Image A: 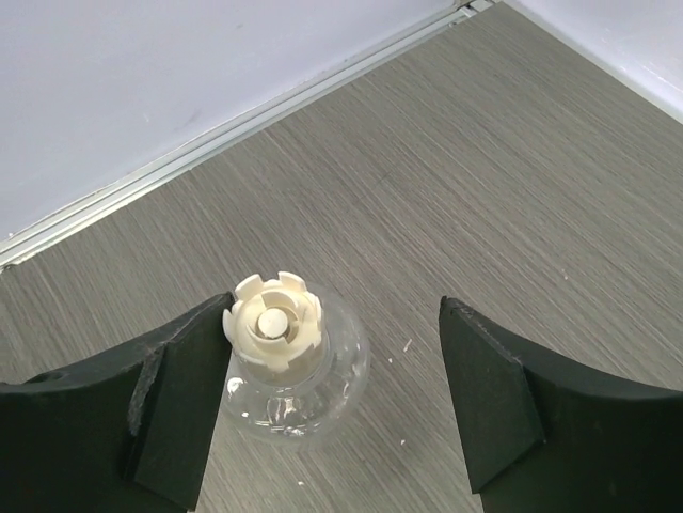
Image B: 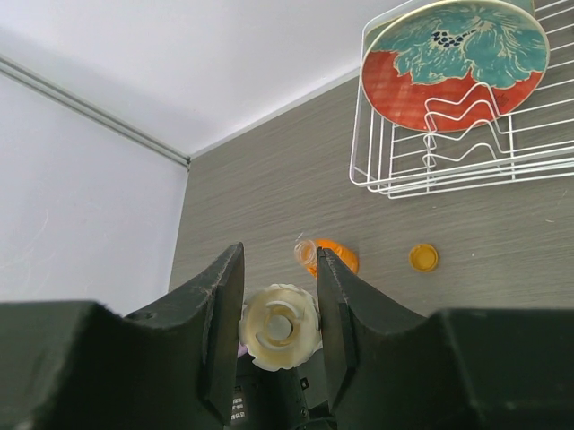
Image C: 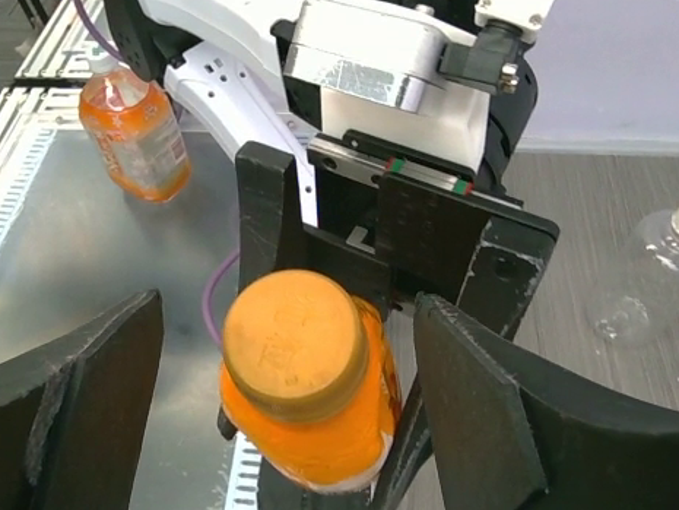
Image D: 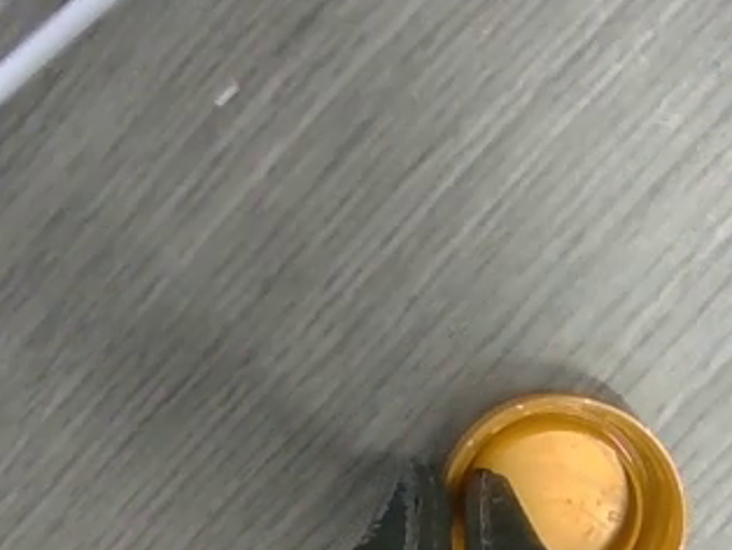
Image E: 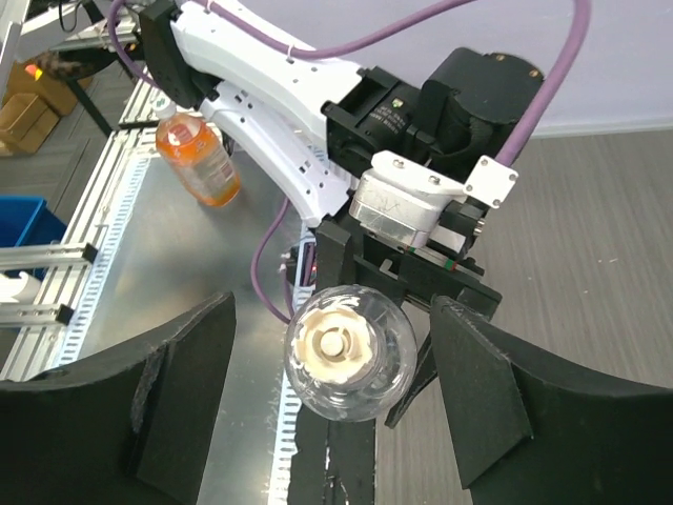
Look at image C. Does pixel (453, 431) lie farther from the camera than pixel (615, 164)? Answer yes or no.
No
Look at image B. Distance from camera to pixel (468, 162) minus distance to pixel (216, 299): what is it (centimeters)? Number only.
41.9
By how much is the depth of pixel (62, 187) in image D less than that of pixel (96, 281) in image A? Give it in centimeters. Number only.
18.3
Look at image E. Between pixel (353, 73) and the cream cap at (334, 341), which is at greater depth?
pixel (353, 73)
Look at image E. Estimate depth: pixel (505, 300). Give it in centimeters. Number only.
57.4
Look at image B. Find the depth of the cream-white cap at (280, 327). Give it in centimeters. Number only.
12.6
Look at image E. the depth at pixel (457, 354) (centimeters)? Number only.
11.2
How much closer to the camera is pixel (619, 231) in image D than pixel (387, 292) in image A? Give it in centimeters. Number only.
18.6
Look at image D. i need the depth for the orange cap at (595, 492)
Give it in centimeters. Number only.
14.5
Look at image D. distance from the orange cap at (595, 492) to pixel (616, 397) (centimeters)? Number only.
1.6
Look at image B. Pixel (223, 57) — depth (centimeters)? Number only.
75.0
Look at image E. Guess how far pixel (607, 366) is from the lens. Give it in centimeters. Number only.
50.7
